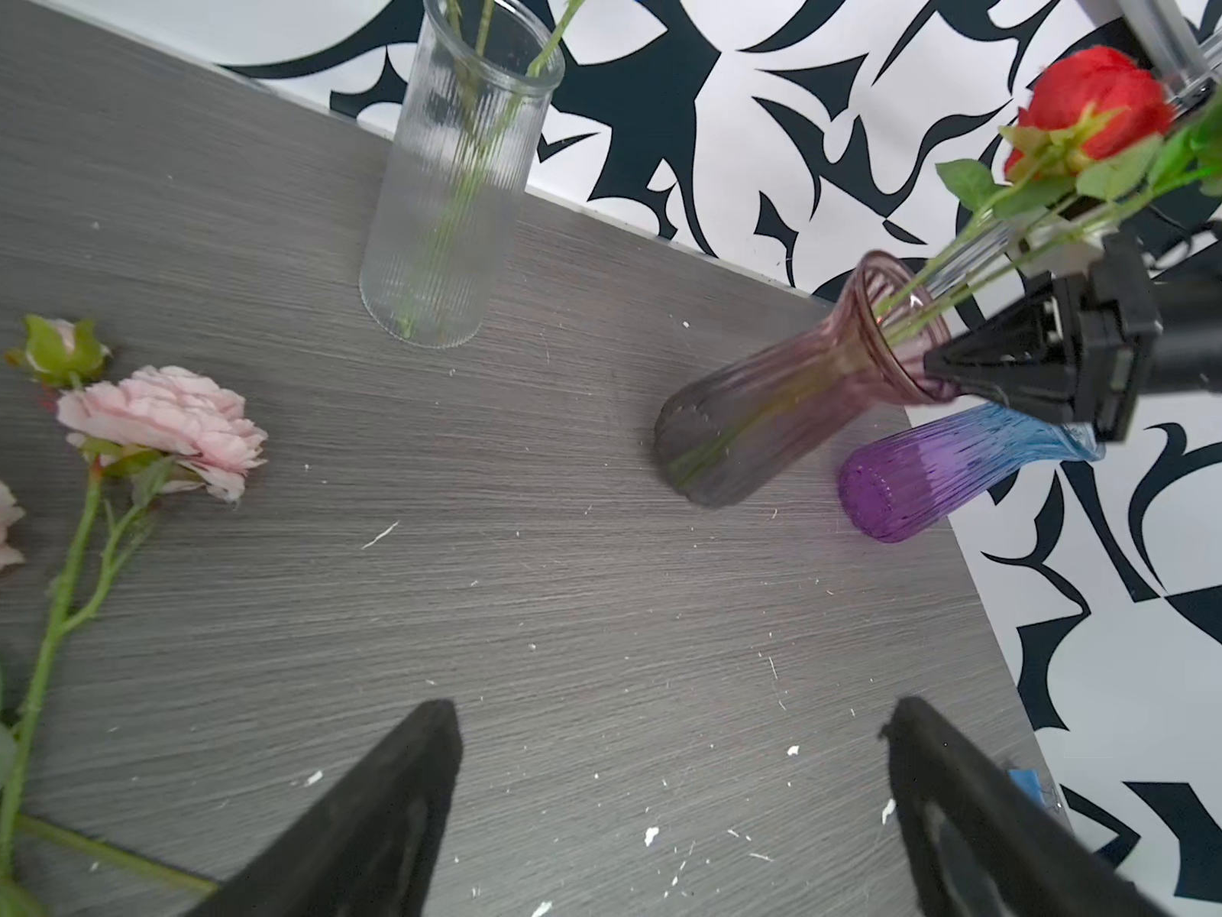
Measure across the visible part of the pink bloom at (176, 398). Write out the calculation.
Actual span ≈ 3.8 cm
Edges: (153, 448), (189, 371)
Span in pixels = √((189 - 153)² + (448 - 371)²) = 85 px
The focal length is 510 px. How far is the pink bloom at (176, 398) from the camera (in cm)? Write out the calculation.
Depth = focal length · actual span / span in pixels = 510 · 3.8 / 85 = 22.8 cm
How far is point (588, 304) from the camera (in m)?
0.493
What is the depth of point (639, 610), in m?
0.383
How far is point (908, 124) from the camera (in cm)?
58.5
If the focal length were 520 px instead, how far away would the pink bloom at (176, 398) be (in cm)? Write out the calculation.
Depth = focal length · actual span / span in pixels = 520 · 3.8 / 85 = 23.2 cm
